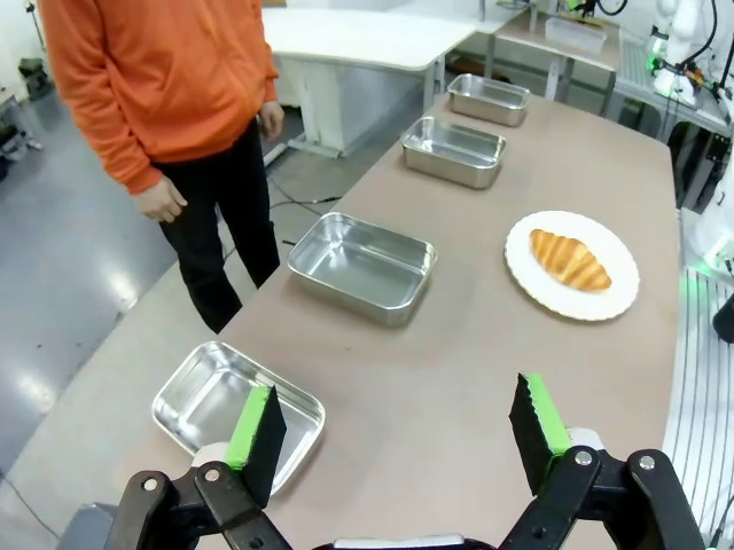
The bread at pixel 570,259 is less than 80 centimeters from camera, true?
yes

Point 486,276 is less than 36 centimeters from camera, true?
no

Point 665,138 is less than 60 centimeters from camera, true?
no

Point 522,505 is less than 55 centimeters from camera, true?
yes

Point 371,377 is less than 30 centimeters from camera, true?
no

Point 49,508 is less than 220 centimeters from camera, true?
yes

